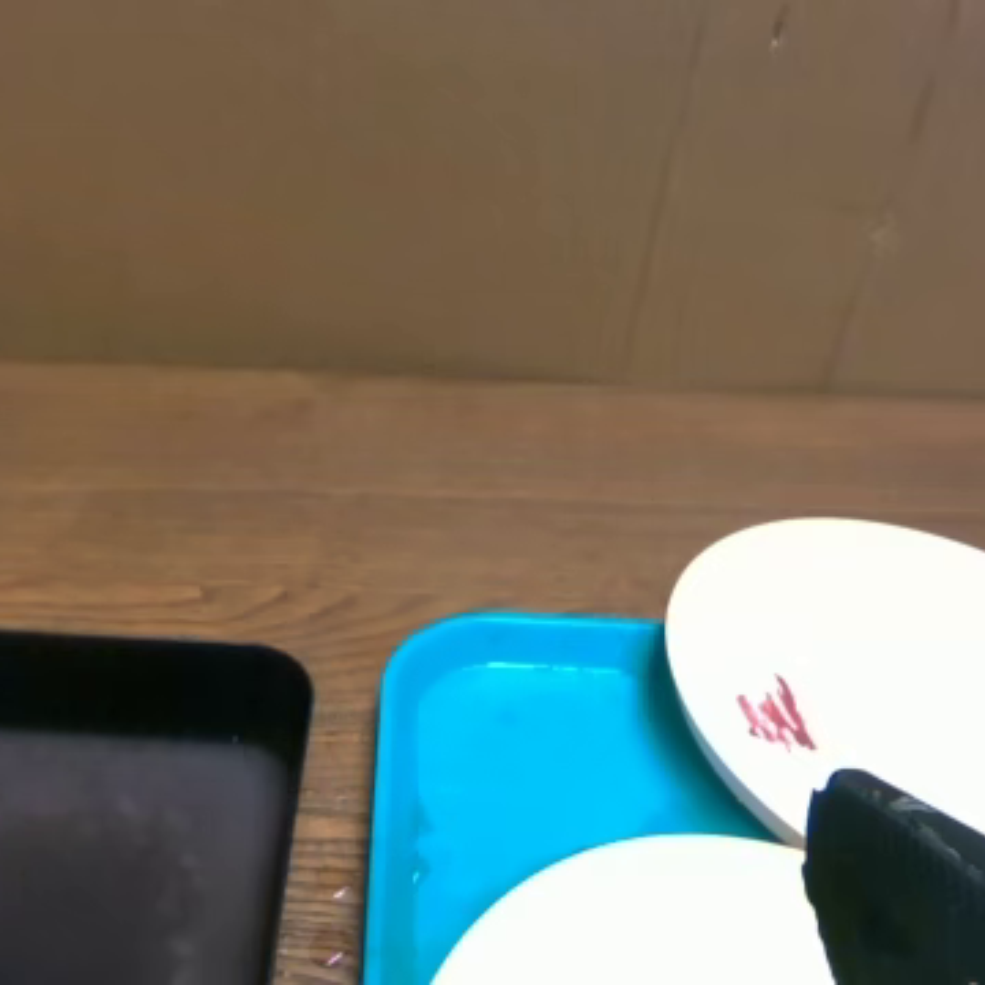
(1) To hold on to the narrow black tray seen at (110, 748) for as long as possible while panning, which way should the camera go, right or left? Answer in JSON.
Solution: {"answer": "left"}
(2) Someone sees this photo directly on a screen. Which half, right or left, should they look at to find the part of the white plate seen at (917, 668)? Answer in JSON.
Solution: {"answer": "right"}
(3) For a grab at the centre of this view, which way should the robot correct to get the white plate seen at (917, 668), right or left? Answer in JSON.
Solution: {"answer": "right"}
